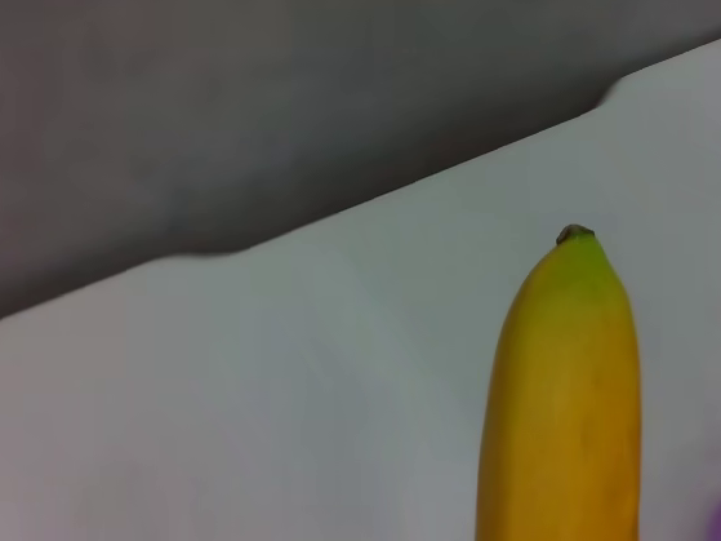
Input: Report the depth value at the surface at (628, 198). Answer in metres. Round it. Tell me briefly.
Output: About 0.57 m.
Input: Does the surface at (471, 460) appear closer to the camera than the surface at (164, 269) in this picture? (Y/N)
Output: Y
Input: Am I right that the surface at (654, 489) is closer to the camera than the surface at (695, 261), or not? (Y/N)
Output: Y
